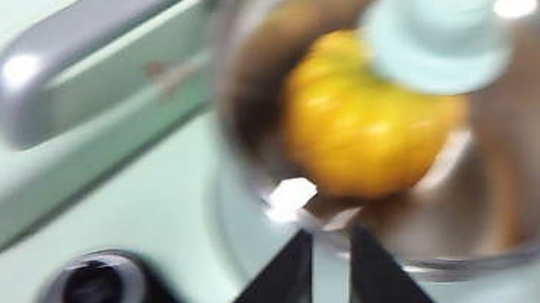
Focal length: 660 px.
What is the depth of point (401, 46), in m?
0.220
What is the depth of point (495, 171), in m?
0.298
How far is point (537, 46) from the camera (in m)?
0.273
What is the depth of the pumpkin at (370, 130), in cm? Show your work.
Physical size: about 7.5 cm
Opposite edges: (286, 79), (430, 166)
Size in pixels = sqrt((430 - 286)^2 + (166 - 79)^2) = 168 px
Distance = focal length * physical size / size in pixels = 660 * 7.5 / 168 = 29.5 cm
